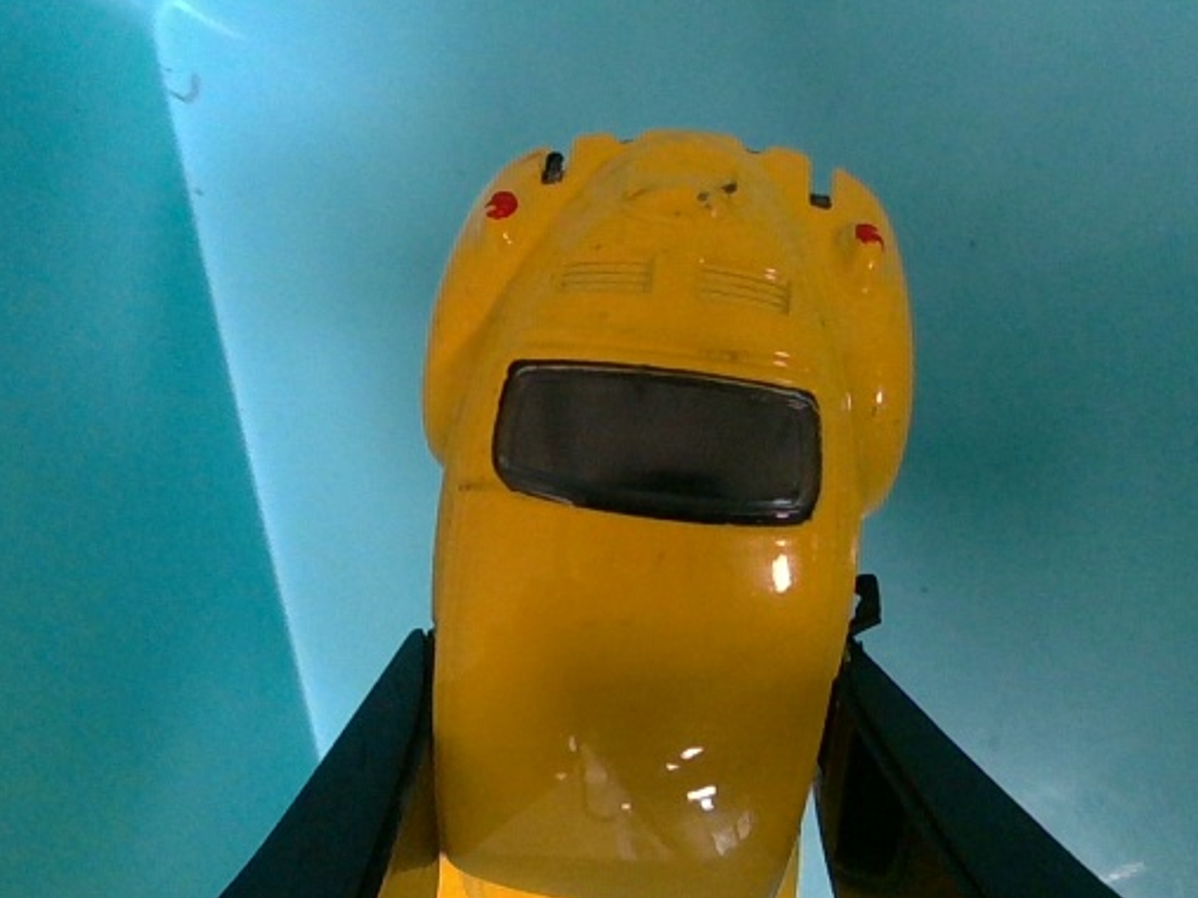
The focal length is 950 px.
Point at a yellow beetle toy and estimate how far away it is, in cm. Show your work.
Pixel: (665, 570)
Edge pixels: (438, 516), (854, 592)
Apparent size = √((854 − 438)² + (592 − 516)²) = 423 px
Actual size ≈ 3.6 cm
Distance from the camera = focal length × actual size ÷ apparent size = 950 × 3.6 ÷ 423 = 8.1 cm
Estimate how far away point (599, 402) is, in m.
0.08
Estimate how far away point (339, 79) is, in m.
0.20
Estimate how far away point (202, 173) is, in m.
0.21
